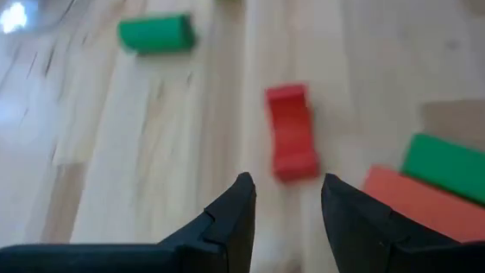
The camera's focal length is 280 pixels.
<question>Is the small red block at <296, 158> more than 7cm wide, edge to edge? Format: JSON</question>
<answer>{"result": false}</answer>
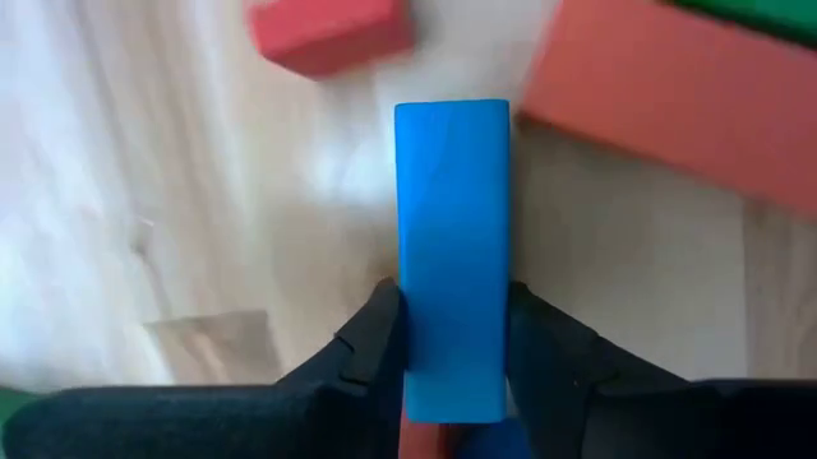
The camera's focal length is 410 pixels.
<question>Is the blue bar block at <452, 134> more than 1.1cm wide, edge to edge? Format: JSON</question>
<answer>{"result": true}</answer>
